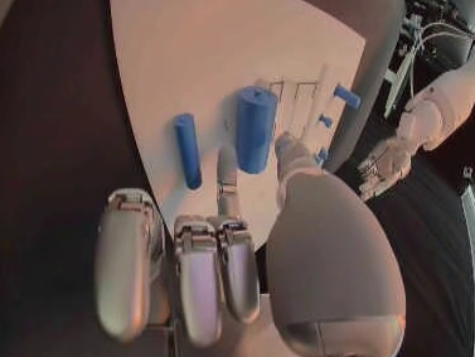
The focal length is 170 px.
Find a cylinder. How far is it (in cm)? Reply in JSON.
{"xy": [257, 107], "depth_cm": 12.2}
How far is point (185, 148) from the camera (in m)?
0.109
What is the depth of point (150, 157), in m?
0.105
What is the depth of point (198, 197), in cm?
16.5
